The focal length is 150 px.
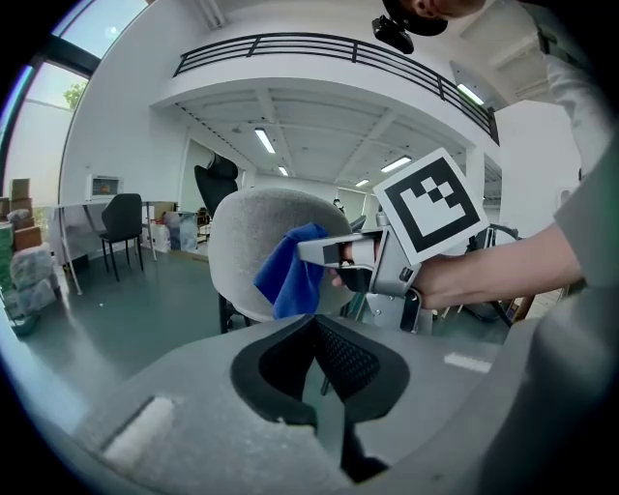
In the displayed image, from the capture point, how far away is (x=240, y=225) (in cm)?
22.9

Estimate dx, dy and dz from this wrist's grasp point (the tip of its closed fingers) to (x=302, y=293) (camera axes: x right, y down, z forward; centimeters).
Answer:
(-2.0, 1.3, 8.7)

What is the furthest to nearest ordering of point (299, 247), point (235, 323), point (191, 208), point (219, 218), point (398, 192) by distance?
point (191, 208)
point (235, 323)
point (219, 218)
point (299, 247)
point (398, 192)

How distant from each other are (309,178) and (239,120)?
129.80 inches

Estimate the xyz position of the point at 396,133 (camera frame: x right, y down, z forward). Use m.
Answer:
(1.598, -2.113, 2.136)

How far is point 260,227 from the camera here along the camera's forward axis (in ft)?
0.738

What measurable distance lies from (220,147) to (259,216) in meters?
4.822

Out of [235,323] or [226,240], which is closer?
[226,240]

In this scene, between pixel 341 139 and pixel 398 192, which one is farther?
pixel 341 139

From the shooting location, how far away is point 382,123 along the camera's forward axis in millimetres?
1818

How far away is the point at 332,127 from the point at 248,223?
3.211 metres

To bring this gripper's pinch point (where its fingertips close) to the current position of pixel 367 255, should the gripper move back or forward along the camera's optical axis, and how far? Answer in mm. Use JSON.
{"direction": "forward", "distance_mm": 22}

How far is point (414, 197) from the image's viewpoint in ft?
0.284

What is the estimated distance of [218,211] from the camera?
238mm

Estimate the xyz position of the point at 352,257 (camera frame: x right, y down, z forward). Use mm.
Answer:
(42, 12, 145)

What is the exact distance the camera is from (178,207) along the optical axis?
2.470 meters

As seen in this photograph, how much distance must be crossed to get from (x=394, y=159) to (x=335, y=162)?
1837 mm

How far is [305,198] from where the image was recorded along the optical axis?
0.212 meters

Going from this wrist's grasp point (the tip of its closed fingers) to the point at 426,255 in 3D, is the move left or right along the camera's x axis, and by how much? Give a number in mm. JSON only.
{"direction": "right", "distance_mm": 71}

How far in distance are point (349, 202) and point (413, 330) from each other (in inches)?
224.17

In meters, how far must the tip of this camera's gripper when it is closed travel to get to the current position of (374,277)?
0.052

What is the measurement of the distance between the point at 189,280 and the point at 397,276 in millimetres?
1710

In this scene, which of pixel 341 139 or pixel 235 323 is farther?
pixel 341 139

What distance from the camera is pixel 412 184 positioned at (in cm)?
8.6

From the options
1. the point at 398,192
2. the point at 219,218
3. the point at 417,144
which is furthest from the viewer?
the point at 417,144

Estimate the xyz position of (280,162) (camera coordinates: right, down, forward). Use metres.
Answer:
(-1.093, -2.992, 4.821)

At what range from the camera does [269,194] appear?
8.07 inches
